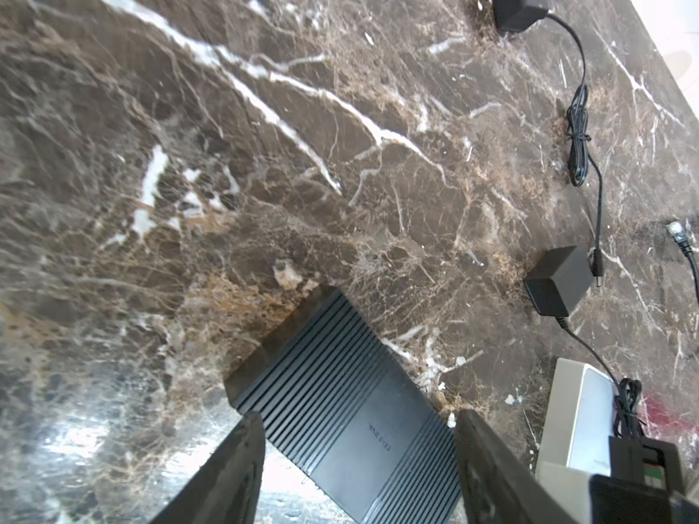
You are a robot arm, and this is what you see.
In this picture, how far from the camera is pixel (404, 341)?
190 millimetres
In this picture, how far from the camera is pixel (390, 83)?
194 millimetres
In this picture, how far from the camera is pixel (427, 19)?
211 millimetres
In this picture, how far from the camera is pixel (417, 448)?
165 millimetres
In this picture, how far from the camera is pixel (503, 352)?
231 millimetres
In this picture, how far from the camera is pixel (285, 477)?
157 millimetres
